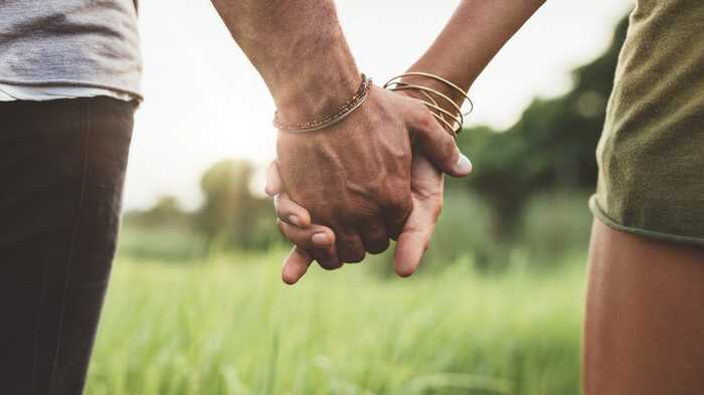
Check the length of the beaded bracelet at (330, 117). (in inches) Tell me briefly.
2.8 inches end to end.
